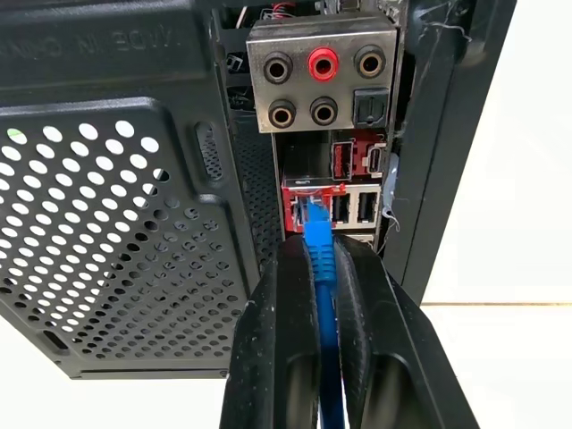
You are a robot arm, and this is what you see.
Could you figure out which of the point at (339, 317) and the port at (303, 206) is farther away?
the port at (303, 206)
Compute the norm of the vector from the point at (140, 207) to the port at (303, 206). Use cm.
around 5.4 centimeters
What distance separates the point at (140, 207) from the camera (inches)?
around 4.6 inches
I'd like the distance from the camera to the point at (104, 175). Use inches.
around 4.2 inches
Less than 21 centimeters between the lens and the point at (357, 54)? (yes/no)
yes
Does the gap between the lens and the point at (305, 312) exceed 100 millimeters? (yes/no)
no
